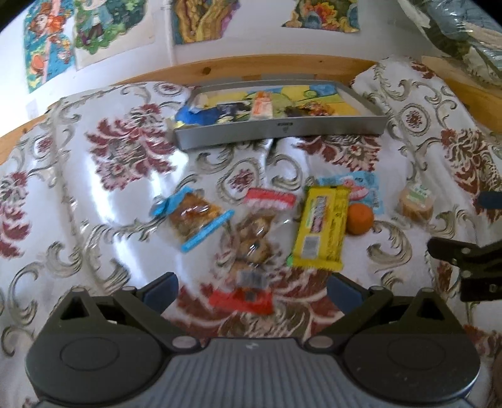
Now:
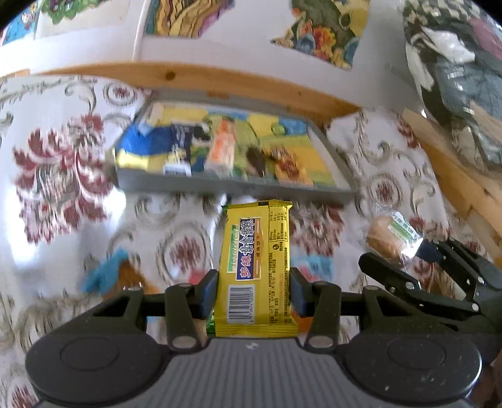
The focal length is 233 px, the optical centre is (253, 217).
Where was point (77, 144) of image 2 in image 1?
[140, 123]
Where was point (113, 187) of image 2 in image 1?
[176, 149]
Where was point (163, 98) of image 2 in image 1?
[206, 88]
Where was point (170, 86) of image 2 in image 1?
[209, 79]
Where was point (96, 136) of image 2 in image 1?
[155, 117]
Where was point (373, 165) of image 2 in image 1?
[398, 101]
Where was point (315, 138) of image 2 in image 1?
[343, 92]
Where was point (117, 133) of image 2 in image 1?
[172, 113]
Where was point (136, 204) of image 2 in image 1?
[196, 158]
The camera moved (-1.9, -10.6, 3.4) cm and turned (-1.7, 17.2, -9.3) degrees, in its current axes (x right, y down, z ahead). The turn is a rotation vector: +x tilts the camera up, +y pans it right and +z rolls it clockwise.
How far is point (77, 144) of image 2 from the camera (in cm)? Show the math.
Same point in image 1: (140, 123)
Lens distortion: too large to triangulate
Estimated depth ≈ 22.9 cm
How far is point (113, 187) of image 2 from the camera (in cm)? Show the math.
Same point in image 1: (176, 149)
Lens distortion: too large to triangulate
Estimated depth ≈ 25.7 cm
